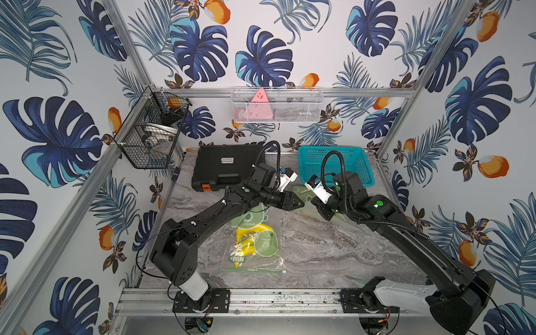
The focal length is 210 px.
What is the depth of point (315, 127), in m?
1.14
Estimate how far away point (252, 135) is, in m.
1.19
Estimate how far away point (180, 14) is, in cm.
73.6
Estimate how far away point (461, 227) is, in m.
0.72
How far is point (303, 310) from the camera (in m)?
0.75
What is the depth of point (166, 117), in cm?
95.6
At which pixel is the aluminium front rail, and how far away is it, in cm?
(267, 302), 76.8 cm
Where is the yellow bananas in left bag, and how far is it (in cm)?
(245, 244), 87.4 cm
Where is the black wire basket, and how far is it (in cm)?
(148, 138), 84.9 cm
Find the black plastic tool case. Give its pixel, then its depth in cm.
(221, 166), 112.6 cm
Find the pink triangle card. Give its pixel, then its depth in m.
(259, 108), 0.929 m
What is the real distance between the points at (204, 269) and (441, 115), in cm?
111.3
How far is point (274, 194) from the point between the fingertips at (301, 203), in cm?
13.1
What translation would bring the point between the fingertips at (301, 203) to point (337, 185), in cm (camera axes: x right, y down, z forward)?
7.2, -7.6, -19.6
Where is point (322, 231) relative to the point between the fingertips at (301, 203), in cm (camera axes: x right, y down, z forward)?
12.2, 14.3, 16.6
